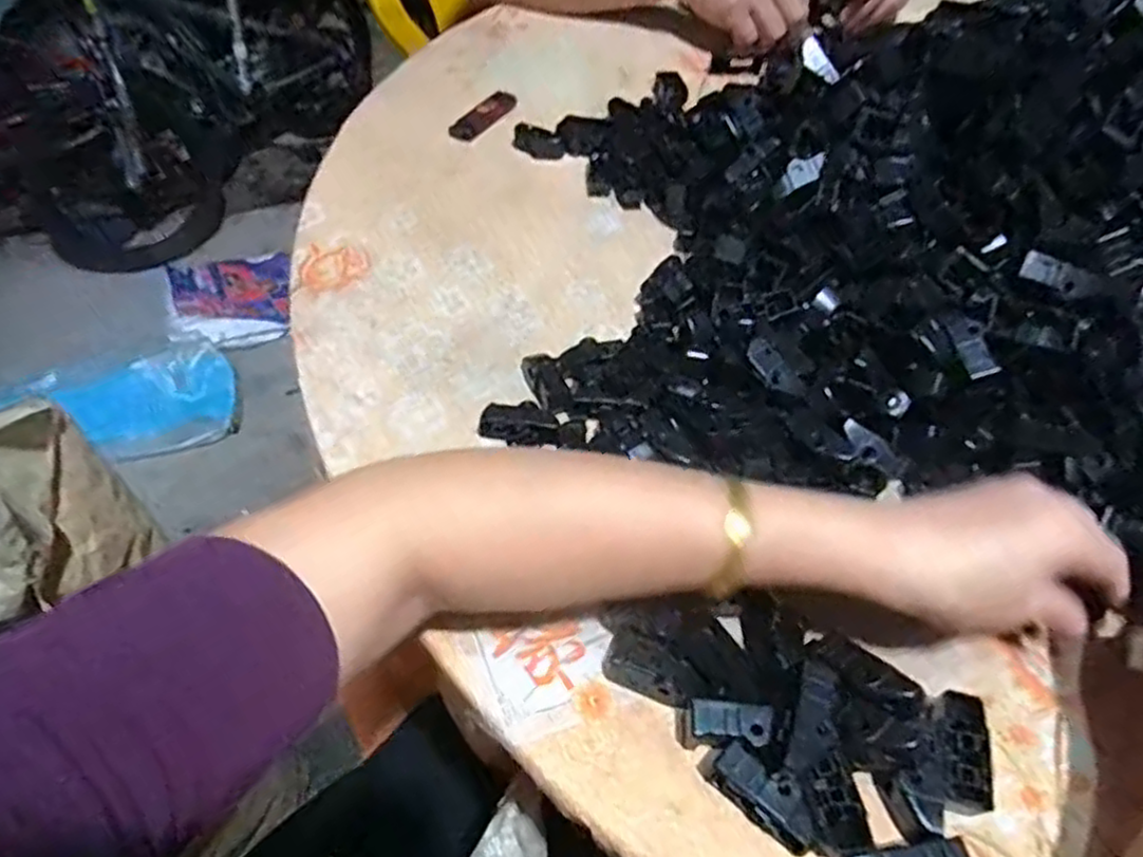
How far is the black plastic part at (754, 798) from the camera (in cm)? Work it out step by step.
Edge pixels: (711, 754), (815, 845)
Real size ≈ 5.9 cm
Size in the image = √((815 - 711)² + (845 - 754)²) = 138 px
Focal length ≈ 750 px
Depth = focal length × real size / size in the image = 750 × 5.9 / 138 = 32.1 cm
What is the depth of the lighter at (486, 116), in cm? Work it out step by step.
Edge pixels: (454, 139), (512, 94)
Real size ≈ 6.4 cm
Size in the image = √((512 - 454)² + (139 - 94)²) = 73 px
Depth = focal length × real size / size in the image = 750 × 6.4 / 73 = 65.8 cm
